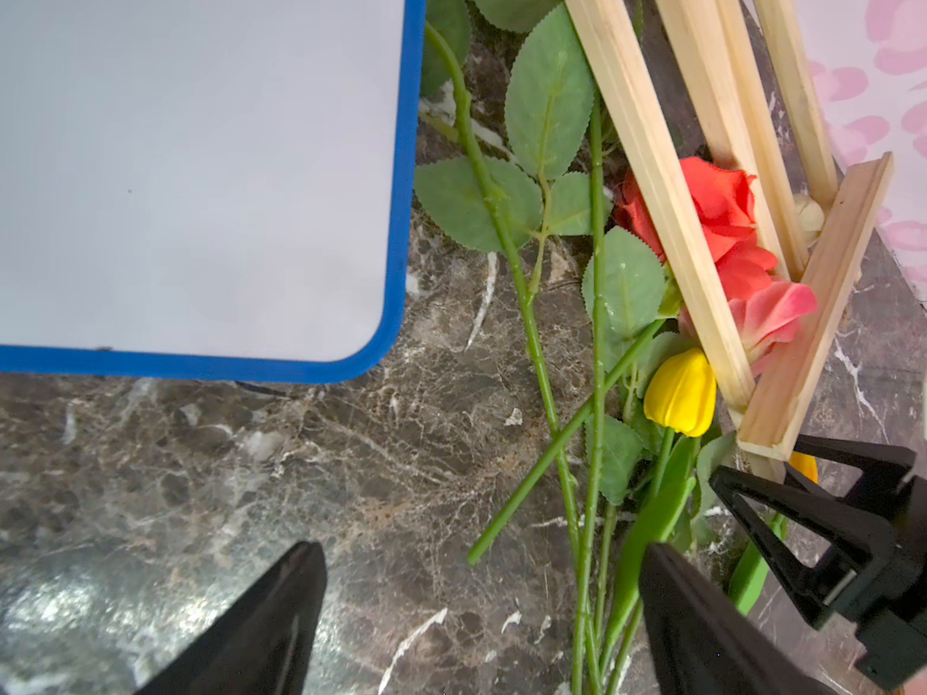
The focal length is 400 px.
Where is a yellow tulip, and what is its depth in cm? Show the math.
Position in the image: (682, 386)
Opposite edges: (671, 429), (698, 348)
Size in the image = √((698 - 671)² + (429 - 348)²) = 85 px
Real size ≈ 4.3 cm
Depth = focal length · real size / size in the image = 400 · 4.3 / 85 = 20.2 cm
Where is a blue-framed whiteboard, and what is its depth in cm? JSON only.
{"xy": [170, 136], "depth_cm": 9.6}
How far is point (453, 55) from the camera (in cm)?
15.0
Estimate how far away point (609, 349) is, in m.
0.212
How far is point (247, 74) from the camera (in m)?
0.099
